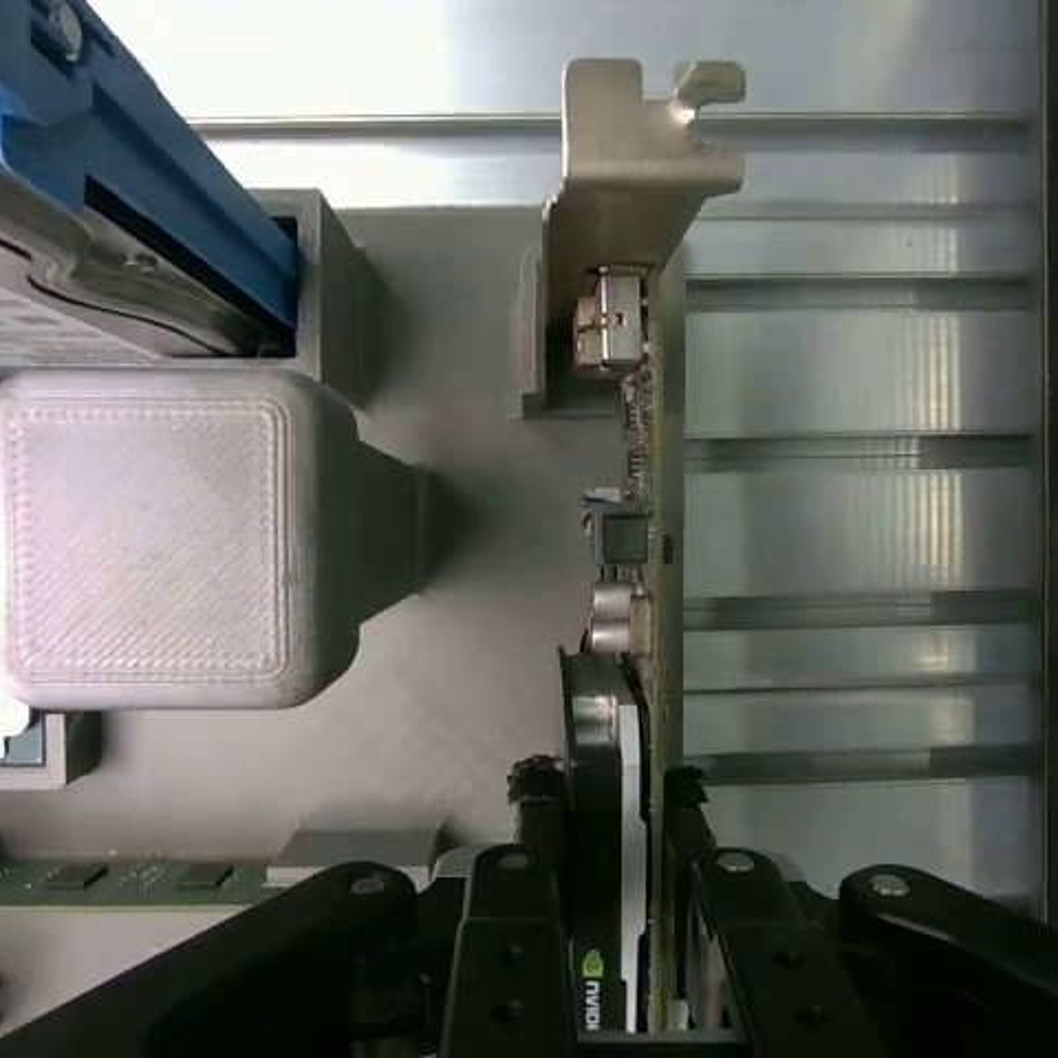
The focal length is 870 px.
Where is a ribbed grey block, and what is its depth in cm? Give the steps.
Pixel: (164, 532)
Edge pixels: (209, 369), (209, 708)
Span in pixels = 708 − 369 = 339 px
Physical span ≈ 2.8 cm
Depth = focal length × physical span ÷ span in pixels = 870 × 2.8 ÷ 339 = 7.2 cm
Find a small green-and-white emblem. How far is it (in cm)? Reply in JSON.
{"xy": [591, 995], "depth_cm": 13.5}
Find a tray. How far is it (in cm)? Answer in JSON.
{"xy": [450, 730], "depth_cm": 21.4}
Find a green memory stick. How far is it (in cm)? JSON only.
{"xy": [73, 876], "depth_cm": 19.7}
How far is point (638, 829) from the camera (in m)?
0.136
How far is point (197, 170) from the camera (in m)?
0.122
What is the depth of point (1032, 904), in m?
0.215
